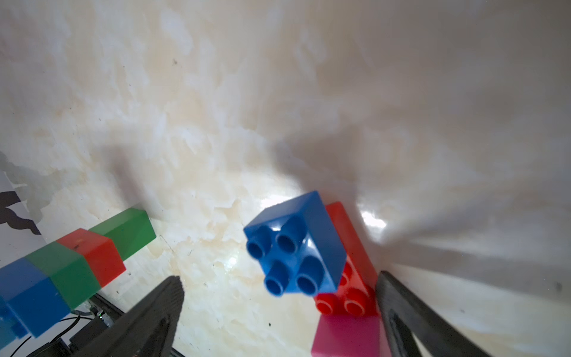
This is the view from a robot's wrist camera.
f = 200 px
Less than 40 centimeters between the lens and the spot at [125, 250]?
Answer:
Yep
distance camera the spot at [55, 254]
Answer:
16.0 centimeters
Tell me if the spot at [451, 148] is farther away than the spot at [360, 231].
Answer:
Nope
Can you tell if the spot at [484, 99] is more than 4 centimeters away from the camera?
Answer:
Yep
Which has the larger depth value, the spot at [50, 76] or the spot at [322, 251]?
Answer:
The spot at [50, 76]
